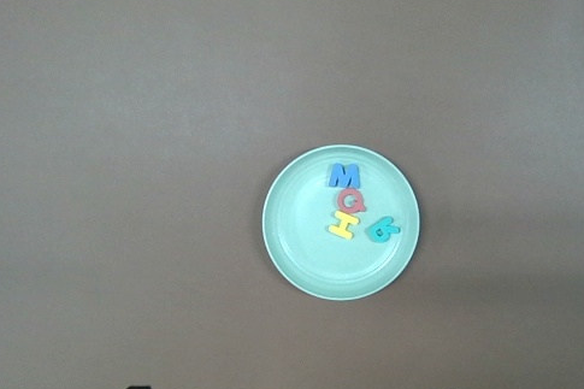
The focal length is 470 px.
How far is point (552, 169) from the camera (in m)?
0.599
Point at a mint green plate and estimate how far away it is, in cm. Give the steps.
Position in the image: (329, 265)
Opposite edges: (263, 222), (418, 222)
Span in pixels = 418 - 263 = 155 px
Real span ≈ 19.8 cm
Distance from the camera = focal length · real span / span in pixels = 470 · 19.8 / 155 = 60.0 cm
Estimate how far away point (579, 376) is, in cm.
64.7
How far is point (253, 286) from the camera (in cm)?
63.8
